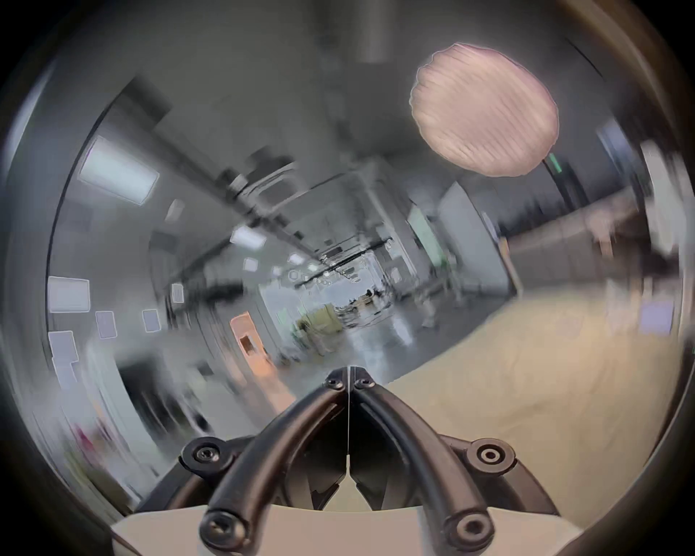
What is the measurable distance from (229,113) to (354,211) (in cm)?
602.7

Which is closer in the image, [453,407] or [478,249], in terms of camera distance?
[453,407]

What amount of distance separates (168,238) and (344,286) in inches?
254.26

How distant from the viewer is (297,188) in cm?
357.1

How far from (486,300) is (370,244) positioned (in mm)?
5765

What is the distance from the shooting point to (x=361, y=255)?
7968 millimetres

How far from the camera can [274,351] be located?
6946 millimetres

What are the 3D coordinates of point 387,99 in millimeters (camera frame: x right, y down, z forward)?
(1027, -4700, 3979)

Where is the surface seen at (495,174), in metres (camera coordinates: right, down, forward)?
(1.025, -0.728, 1.076)

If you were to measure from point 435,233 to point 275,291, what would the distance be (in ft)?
19.714

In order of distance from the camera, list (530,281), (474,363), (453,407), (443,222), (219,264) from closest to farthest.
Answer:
(453,407) < (474,363) < (530,281) < (443,222) < (219,264)

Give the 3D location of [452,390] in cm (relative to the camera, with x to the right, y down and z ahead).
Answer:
(41.5, 44.6, 67.5)

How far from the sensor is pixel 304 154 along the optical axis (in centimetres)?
509.0

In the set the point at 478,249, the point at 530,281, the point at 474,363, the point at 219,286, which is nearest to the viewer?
the point at 474,363

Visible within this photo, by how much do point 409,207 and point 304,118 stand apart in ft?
13.656

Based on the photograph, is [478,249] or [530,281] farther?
[478,249]

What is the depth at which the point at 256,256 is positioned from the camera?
7719mm

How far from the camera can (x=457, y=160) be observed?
3.741 ft

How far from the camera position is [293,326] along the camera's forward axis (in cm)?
718.6

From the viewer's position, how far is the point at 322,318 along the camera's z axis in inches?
287.99

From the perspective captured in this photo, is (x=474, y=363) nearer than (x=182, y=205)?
Yes

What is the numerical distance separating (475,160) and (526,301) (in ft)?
3.142

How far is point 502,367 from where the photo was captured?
0.595 meters
